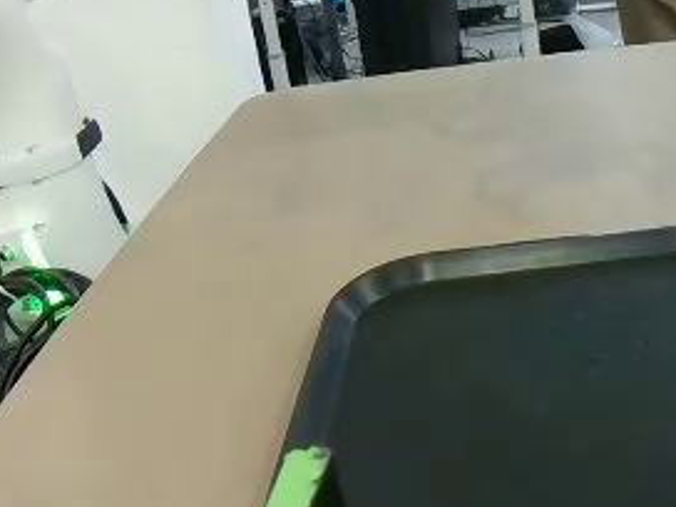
Find the tray. Give the pixel, then the depth in millimetres.
Answer: (585, 391), 404mm
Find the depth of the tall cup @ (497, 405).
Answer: tall cup not visible
